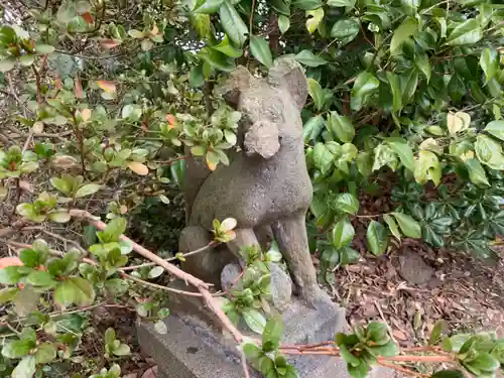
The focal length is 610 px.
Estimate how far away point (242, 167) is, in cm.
133.4
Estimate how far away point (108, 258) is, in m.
0.937
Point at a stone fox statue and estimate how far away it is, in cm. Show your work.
Position in the image: (256, 179)
Edge pixels: (218, 284), (276, 60)
Size in pixels = √((276 - 218)² + (284 - 60)²) = 231 px
Real size ≈ 50.0 cm
Depth = focal length × real size / size in pixels = 610 × 50.0 / 231 = 132.0 cm
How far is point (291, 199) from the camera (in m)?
1.329
